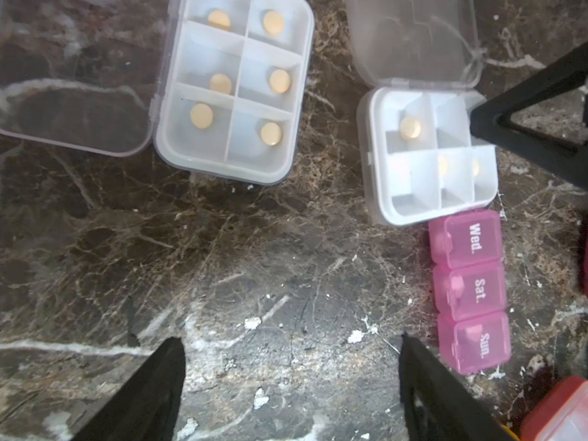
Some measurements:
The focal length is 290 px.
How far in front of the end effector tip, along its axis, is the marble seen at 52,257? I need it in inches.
1.9 in
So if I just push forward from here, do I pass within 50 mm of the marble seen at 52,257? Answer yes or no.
no
